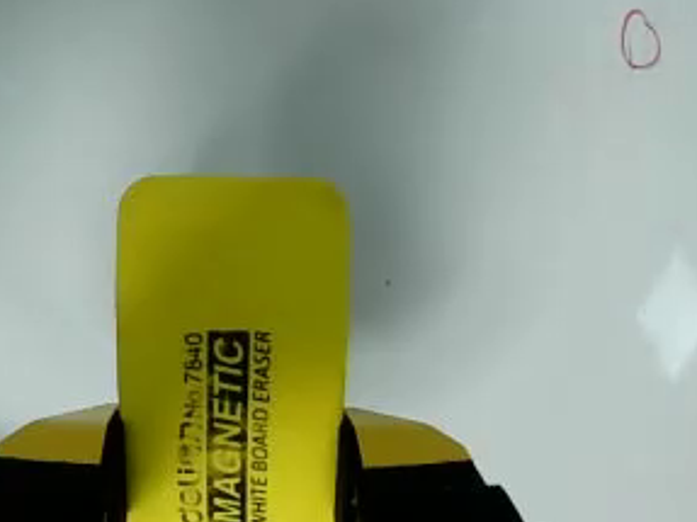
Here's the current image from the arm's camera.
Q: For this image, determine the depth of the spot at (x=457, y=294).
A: 0.186 m.
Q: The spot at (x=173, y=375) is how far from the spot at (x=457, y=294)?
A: 0.120 m.
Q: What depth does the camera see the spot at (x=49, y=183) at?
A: 0.155 m.
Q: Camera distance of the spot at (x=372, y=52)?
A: 0.183 m.
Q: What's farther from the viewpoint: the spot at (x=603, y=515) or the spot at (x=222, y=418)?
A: The spot at (x=603, y=515).
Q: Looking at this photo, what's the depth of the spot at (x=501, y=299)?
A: 0.190 m.
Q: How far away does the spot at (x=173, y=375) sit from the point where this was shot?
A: 0.090 m.
